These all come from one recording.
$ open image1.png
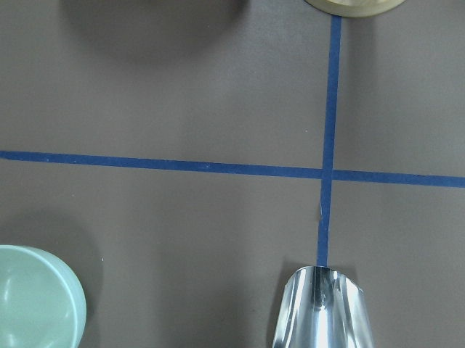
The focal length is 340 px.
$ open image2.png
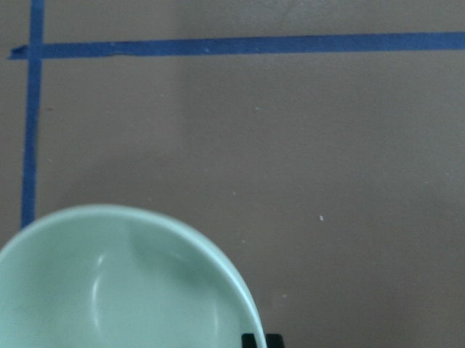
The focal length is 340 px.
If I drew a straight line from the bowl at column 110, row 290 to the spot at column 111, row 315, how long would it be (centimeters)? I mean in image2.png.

1.5 cm

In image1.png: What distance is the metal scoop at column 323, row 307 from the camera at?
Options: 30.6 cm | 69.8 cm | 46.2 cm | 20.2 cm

30.6 cm

